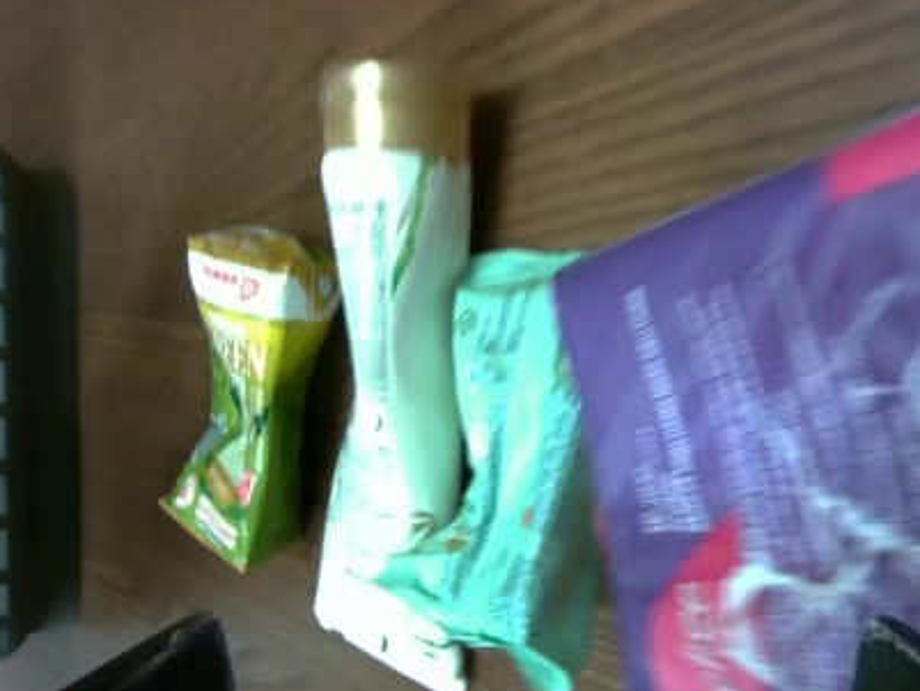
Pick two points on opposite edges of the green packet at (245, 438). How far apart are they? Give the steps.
True span ≈ 13.4 cm
Endpoints: (233, 562), (267, 231)
Apparent span = √((267 − 233)² + (562 − 231)²) = 333 px
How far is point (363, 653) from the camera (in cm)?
31.3
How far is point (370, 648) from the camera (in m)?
0.29
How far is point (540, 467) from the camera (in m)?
0.20
